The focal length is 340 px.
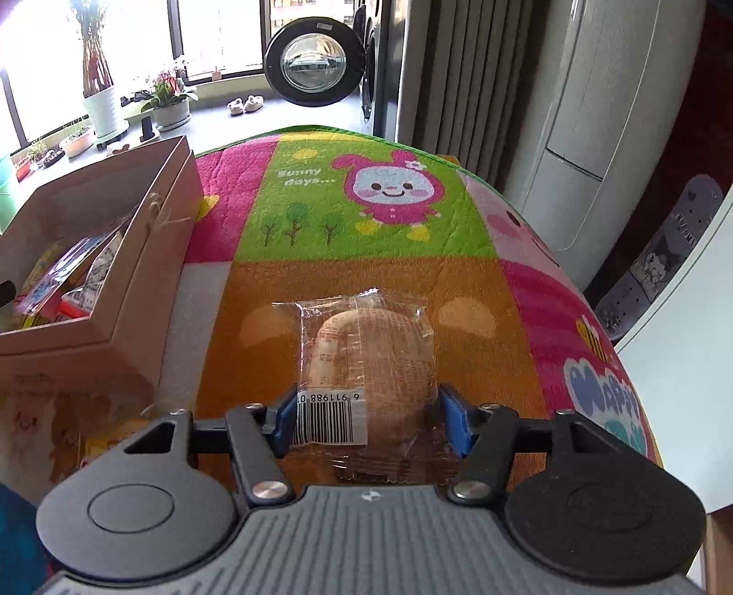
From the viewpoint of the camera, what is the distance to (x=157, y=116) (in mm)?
1714

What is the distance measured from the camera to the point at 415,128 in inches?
29.39

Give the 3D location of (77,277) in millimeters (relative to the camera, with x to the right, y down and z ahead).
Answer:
(-214, -21, 180)

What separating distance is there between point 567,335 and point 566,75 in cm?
58.1

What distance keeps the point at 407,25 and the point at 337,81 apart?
105.3cm

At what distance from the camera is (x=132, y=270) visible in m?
0.154

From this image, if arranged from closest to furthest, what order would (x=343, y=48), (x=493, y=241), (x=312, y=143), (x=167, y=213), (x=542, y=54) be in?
1. (x=167, y=213)
2. (x=493, y=241)
3. (x=312, y=143)
4. (x=542, y=54)
5. (x=343, y=48)

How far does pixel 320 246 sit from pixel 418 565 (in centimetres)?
22.3

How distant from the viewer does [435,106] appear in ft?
2.294

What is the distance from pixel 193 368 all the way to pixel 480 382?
6.45 inches

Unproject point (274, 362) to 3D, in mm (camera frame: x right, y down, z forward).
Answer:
(-53, 31, 183)

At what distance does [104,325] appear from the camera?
12.5cm

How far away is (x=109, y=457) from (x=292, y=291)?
167 millimetres

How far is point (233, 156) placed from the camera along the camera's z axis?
0.337 metres

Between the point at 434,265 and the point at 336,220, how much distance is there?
85mm

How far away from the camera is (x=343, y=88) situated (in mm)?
1455

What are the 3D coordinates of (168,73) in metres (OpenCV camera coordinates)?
(-1.297, -1.506, 1.524)

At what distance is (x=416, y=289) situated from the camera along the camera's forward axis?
21.7 centimetres

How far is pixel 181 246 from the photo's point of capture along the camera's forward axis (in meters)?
0.226

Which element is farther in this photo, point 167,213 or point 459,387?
point 167,213

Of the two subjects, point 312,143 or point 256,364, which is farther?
point 312,143

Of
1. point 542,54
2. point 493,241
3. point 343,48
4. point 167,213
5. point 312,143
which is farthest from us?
point 343,48
